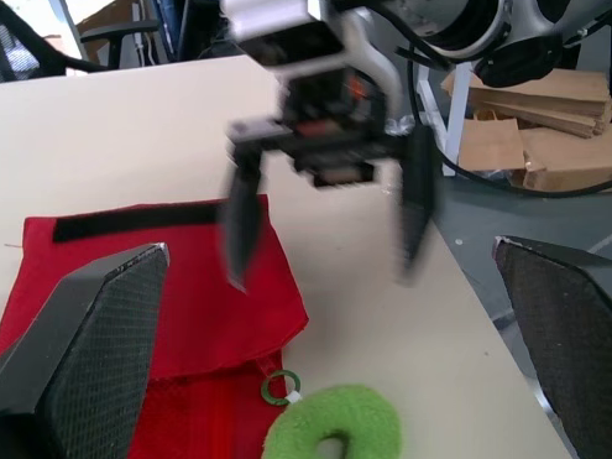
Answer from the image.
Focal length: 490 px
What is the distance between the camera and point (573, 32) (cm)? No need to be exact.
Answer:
34 cm.
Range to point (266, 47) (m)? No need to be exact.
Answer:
0.21 m.
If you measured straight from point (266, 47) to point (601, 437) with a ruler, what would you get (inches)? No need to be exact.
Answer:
7 in.
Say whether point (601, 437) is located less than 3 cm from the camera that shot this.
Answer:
No.
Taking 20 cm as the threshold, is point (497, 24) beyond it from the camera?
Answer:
Yes.
